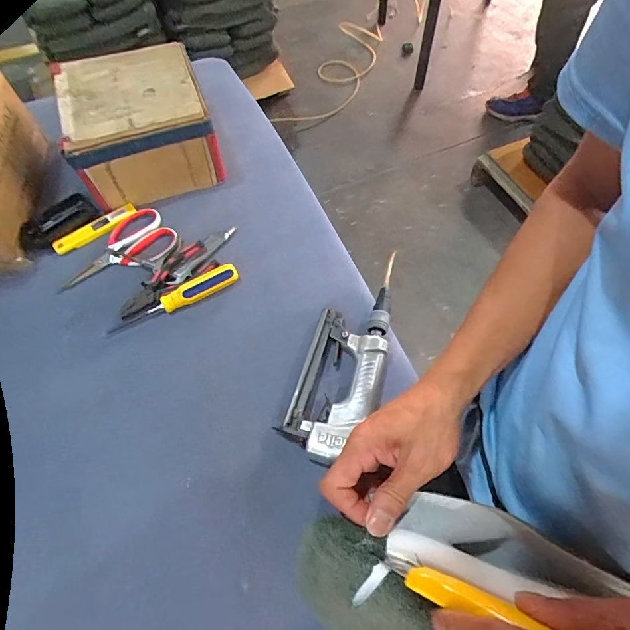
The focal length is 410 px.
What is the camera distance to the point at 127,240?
64.7 cm

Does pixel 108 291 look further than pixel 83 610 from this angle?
Yes

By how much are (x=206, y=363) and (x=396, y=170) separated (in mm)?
1465

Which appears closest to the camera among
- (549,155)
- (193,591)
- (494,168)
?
(193,591)

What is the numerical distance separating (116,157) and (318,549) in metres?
0.59

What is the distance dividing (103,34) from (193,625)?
6.025 ft

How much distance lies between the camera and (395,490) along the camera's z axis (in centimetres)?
30.0

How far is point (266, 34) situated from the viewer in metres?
1.80

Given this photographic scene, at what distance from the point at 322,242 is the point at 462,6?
1609mm

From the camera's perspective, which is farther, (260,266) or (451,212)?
(451,212)

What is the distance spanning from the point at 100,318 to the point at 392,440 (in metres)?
0.48

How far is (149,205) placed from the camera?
70.0cm

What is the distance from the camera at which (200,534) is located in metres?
0.46

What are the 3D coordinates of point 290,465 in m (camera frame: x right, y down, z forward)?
(-0.030, 0.179, 0.493)

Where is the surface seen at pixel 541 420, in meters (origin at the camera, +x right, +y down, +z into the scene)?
(0.158, 0.073, 0.288)

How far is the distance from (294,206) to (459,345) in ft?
1.48

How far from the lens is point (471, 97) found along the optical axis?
5.939 ft

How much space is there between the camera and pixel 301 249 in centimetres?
66.6

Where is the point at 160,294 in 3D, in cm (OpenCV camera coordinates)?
(-22.6, -3.1, 60.6)

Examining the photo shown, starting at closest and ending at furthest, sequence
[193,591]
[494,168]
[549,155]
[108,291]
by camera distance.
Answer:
[193,591] → [108,291] → [549,155] → [494,168]

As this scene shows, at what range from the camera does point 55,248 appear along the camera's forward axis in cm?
65.2

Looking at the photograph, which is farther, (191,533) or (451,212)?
(451,212)

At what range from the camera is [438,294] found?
1467mm
